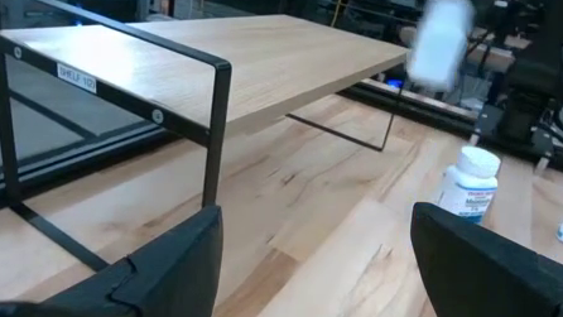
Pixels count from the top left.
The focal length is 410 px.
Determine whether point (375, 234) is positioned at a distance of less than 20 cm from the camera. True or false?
False.
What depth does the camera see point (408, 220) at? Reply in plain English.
Point (408, 220) is at a depth of 44.0 cm.
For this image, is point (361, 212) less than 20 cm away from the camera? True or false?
False.
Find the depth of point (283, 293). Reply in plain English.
Relative to the camera, point (283, 293) sits at a depth of 31.5 cm.
